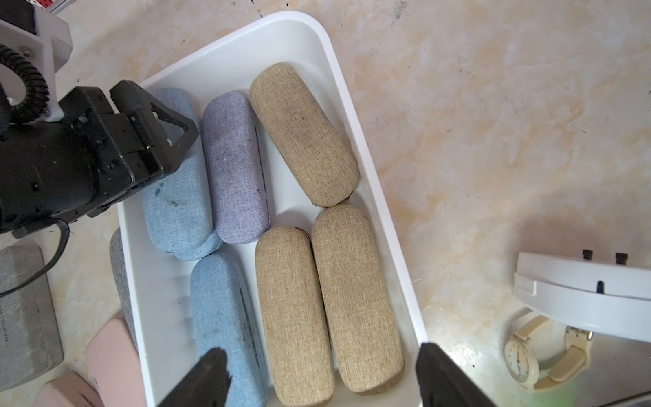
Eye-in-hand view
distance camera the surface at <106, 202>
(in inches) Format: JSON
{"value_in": 8.0}
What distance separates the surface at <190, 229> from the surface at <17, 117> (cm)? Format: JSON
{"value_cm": 13.8}
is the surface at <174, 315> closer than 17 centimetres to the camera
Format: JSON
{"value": false}
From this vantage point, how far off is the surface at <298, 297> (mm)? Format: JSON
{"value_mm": 257}
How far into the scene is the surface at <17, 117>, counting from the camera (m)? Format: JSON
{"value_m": 0.163}
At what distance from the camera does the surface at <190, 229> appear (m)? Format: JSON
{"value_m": 0.268}
